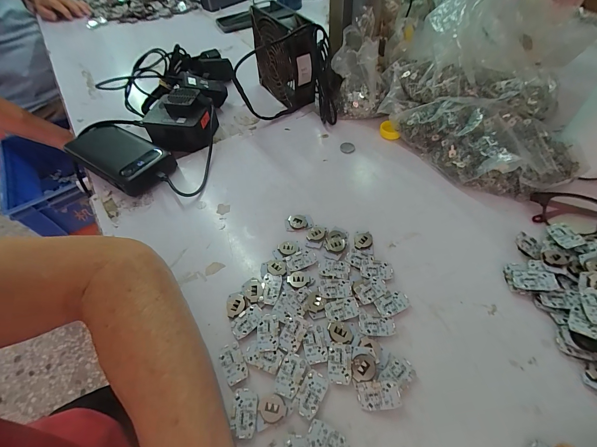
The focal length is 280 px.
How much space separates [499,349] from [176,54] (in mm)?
555

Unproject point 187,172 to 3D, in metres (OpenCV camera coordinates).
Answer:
(-0.153, -0.070, 0.387)

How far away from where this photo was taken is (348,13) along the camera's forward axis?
0.403 metres

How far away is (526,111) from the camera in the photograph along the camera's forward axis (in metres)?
0.326

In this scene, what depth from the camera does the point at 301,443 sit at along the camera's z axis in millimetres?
190

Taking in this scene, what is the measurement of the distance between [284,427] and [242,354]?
59 mm

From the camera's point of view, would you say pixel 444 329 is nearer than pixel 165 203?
Yes

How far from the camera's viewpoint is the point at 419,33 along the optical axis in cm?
39.7

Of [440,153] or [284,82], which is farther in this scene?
[284,82]

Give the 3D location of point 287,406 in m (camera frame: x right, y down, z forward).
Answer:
(-0.008, 0.132, 0.203)

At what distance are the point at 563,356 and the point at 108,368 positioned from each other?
1.092 feet

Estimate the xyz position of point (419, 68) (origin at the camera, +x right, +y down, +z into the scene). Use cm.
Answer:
(15.8, -20.3, 36.8)

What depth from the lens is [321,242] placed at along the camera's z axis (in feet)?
0.936

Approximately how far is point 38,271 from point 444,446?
29.9cm

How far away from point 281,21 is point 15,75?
33.94 inches

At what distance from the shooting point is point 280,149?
376mm

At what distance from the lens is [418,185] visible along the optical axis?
13.25 inches

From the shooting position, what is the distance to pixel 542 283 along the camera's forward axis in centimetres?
23.9

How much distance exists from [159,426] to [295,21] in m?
0.465

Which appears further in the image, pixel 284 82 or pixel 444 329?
pixel 284 82

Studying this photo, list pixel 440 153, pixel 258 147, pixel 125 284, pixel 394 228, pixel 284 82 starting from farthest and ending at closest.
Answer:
1. pixel 284 82
2. pixel 258 147
3. pixel 440 153
4. pixel 394 228
5. pixel 125 284

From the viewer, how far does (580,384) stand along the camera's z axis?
20.4 cm

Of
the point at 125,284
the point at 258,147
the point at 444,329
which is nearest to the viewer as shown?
the point at 125,284
